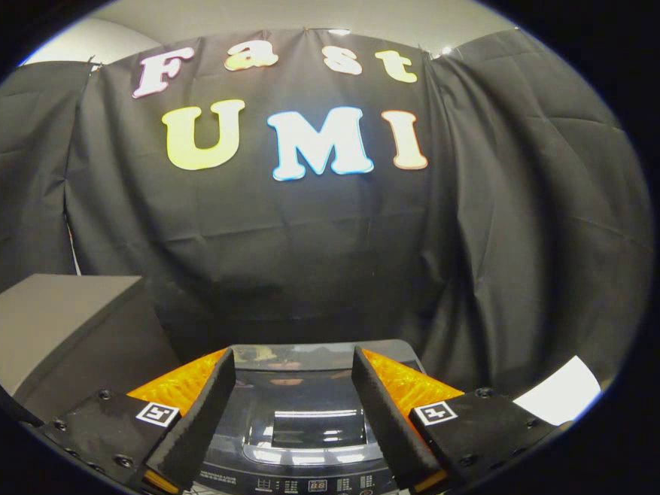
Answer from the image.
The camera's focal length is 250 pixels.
How far from the camera would you say the black cloth wall @ 292,262 is?
approximately 87.3 centimeters
How far into the scene is point 427,326, counting from the camera?
approximately 103.9 centimeters
If I'm looking through this camera, how far away is point 204,195?
approximately 78.4 centimeters
Roughly how far is point 294,337 from the black cloth wall @ 292,262 in the actual scene?
approximately 36.3 centimeters
